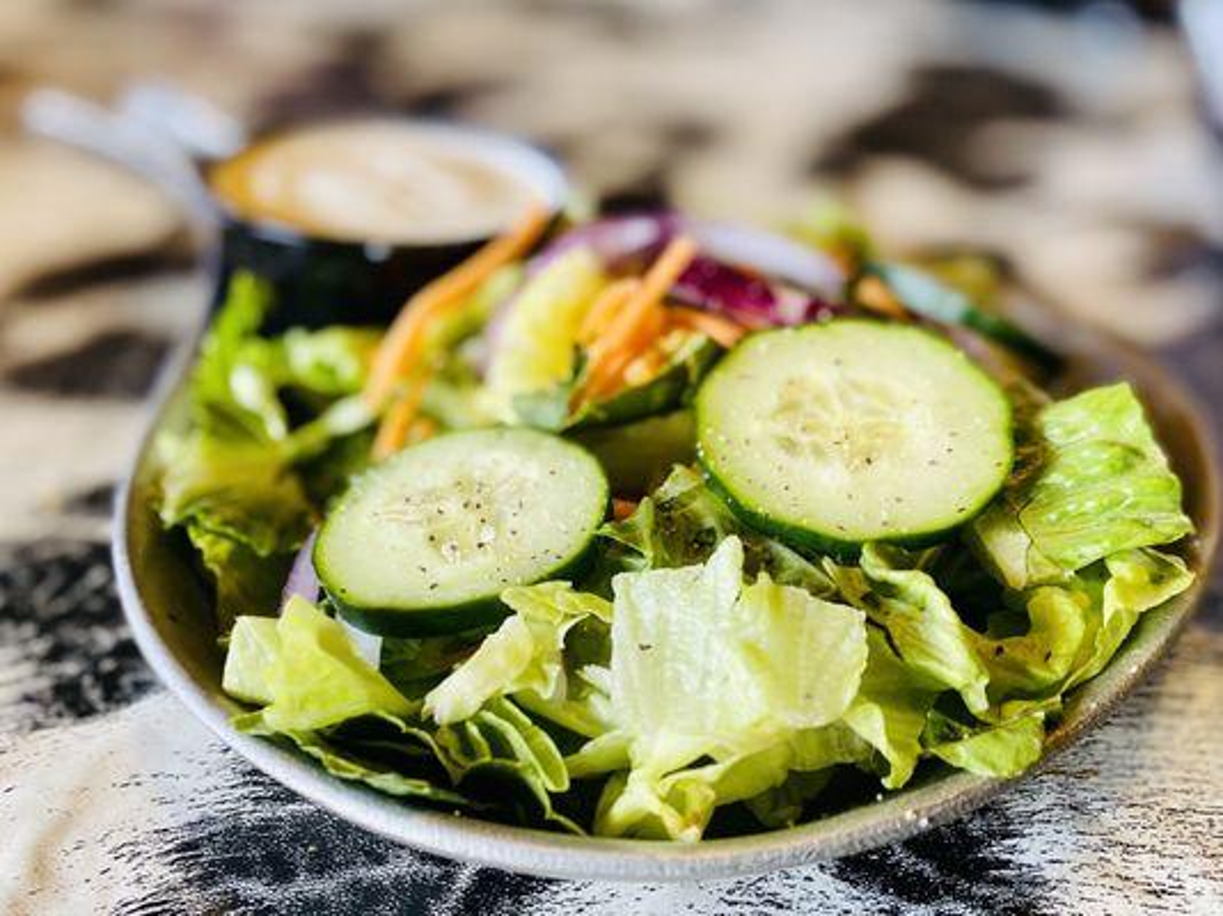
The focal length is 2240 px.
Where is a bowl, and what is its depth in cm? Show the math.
Pixel: (363, 264)
Edges: (216, 296), (555, 163)
Span in pixels = √((555 - 216)² + (296 - 163)²) = 364 px
Actual span ≈ 6.8 cm
Depth = focal length · actual span / span in pixels = 2240 · 6.8 / 364 = 41.8 cm
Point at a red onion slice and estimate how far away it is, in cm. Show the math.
Pixel: (720, 266)
Edges: (566, 232), (839, 294)
Span in pixels = √((839 - 566)² + (294 - 232)²) = 280 px
Actual span ≈ 4.9 cm
Depth = focal length · actual span / span in pixels = 2240 · 4.9 / 280 = 39.2 cm
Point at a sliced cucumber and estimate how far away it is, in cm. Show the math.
Pixel: (853, 433)
Edges: (697, 424), (1011, 445)
Span in pixels = √((1011 - 697)² + (445 - 424)²) = 315 px
Actual span ≈ 4.5 cm
Depth = focal length · actual span / span in pixels = 2240 · 4.5 / 315 = 32.0 cm
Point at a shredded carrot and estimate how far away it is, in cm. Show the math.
Pixel: (443, 303)
Edges: (365, 397), (541, 207)
Span in pixels = √((541 - 365)² + (397 - 207)²) = 259 px
Actual span ≈ 4.6 cm
Depth = focal length · actual span / span in pixels = 2240 · 4.6 / 259 = 39.8 cm
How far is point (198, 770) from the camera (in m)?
0.335
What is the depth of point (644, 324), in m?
0.360
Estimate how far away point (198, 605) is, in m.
0.338
